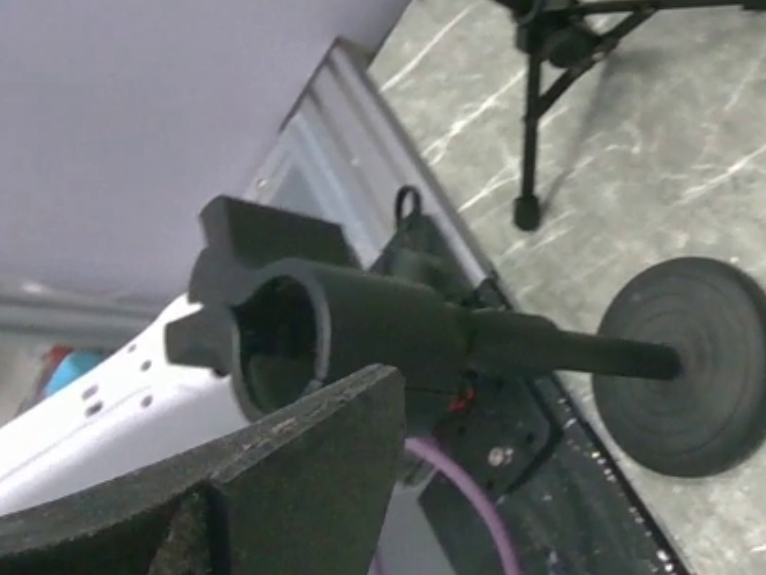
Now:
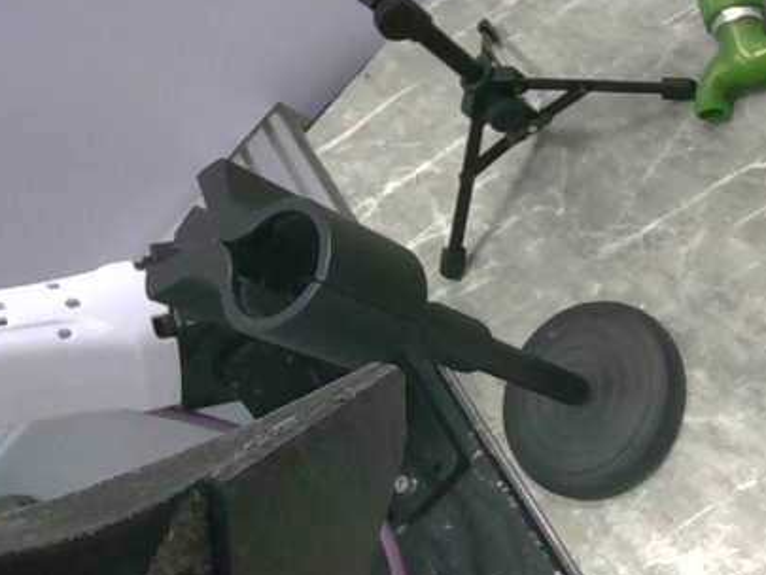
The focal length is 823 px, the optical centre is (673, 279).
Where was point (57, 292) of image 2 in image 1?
moved
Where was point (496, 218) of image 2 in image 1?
[568, 159]
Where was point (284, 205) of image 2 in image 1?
[278, 269]
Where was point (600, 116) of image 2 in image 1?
[673, 34]
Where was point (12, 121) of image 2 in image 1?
[79, 93]
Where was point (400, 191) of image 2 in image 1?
[467, 131]
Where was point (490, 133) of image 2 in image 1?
[550, 70]
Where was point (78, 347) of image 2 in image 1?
moved
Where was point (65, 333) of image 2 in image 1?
moved
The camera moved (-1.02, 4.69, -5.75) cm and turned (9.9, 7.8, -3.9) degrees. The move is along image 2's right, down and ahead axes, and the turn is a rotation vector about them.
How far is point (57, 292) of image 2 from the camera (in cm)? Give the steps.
Match in image 1: it moved, so can't triangulate
Depth by eye ≈ 38.2 cm
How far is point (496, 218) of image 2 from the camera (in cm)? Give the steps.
Match in image 1: (568, 159)
Lens distortion: small
Without the rotation = (568, 159) rotated by (-9.9, -7.8, 3.9) degrees = (457, 290)
Parallax in y = 290 − 218 = 72 px
Pixels from centre = 290 − 279 = 11 px
Depth = (focal length × move down − pixels from centre × move ahead) / parallax = (823 × 4.69 − 11 × (-5.75)) / 72 = (3859.87 − (-63.25)) / 72 = 3923.12 / 72 = 54.5 cm
